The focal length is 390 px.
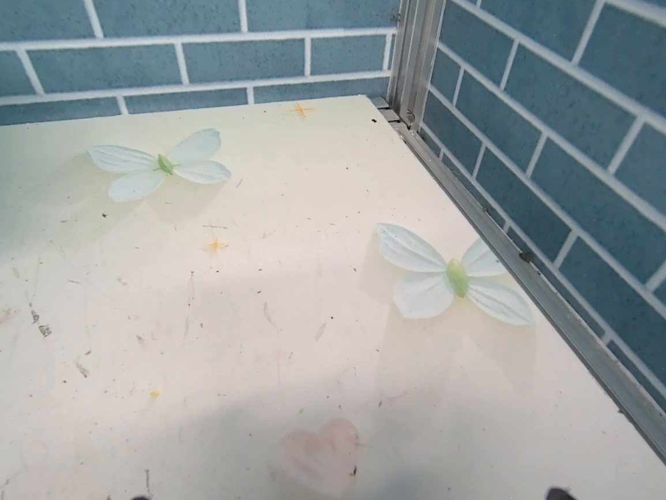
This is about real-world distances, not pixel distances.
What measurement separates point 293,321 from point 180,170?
172 mm

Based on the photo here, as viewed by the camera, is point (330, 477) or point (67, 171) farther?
point (67, 171)

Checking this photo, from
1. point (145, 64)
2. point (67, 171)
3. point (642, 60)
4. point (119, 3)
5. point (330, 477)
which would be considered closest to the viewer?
point (330, 477)

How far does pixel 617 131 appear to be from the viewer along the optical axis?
26.7 centimetres

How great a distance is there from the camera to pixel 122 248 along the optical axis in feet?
0.84

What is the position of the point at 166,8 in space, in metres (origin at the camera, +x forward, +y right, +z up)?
(0.360, -0.145, 0.195)

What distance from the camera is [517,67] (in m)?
0.34

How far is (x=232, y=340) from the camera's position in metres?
0.21

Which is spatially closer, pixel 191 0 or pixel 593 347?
pixel 593 347

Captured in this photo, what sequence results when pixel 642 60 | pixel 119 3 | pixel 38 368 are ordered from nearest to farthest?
1. pixel 38 368
2. pixel 642 60
3. pixel 119 3

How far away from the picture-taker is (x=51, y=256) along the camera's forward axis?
0.25 m

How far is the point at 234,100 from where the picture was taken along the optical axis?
42.3cm

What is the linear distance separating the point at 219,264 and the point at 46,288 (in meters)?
0.10

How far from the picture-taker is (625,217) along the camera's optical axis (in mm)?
267

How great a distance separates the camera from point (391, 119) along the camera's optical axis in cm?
43.5

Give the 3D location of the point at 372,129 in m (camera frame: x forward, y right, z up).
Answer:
(0.400, 0.040, 0.110)

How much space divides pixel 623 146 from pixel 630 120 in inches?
0.60

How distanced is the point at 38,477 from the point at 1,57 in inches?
13.53

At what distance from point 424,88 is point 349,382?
366 mm

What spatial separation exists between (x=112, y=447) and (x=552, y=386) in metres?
0.22

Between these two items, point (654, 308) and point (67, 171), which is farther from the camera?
point (67, 171)

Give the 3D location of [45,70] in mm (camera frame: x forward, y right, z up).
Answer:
(362, -256, 147)

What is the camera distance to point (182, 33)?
0.37 metres
